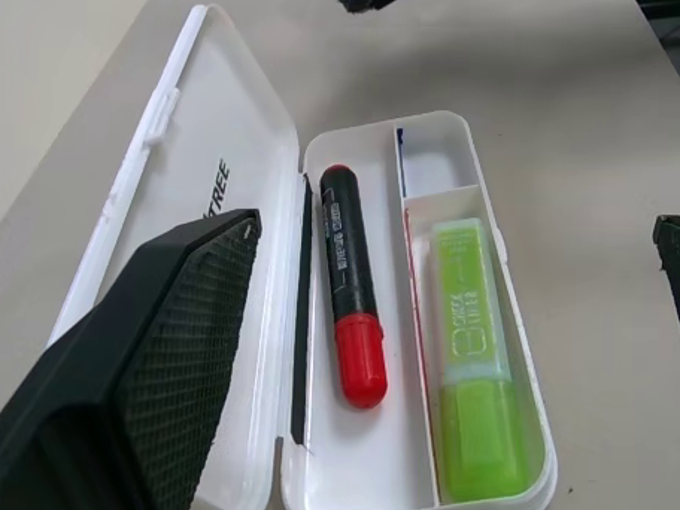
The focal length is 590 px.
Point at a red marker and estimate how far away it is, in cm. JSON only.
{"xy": [358, 334], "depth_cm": 21.6}
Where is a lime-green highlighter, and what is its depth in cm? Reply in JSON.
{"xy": [482, 463], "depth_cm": 18.0}
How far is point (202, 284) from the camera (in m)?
0.08
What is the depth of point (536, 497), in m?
0.17
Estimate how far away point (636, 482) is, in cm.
18.3
